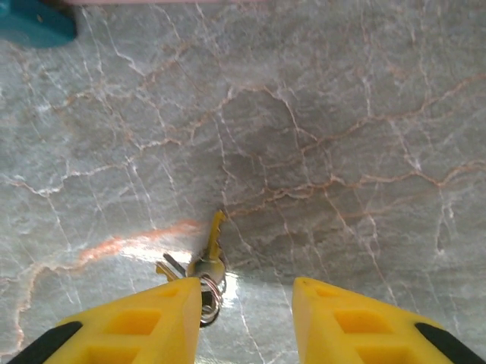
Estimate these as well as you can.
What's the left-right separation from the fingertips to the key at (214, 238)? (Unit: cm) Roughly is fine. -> left 1 centimeter
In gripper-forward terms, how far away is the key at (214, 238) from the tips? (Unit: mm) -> about 19 millimeters
